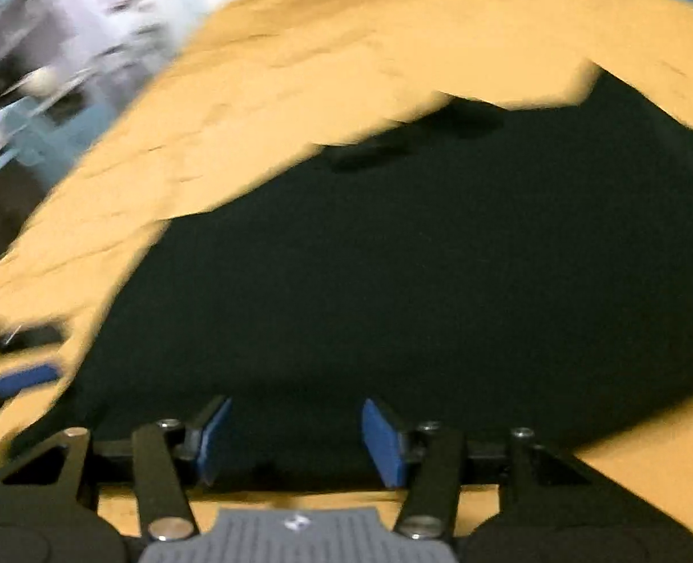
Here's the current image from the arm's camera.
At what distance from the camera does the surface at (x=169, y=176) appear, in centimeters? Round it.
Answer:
About 62 centimeters
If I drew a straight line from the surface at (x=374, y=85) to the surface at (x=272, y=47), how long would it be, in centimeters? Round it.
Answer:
About 71 centimeters
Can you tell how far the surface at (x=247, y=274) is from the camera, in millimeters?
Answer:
About 321 millimeters
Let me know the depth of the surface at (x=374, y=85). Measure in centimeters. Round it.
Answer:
About 60 centimeters
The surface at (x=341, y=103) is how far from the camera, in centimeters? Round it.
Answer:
About 59 centimeters
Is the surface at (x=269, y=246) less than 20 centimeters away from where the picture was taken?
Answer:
No
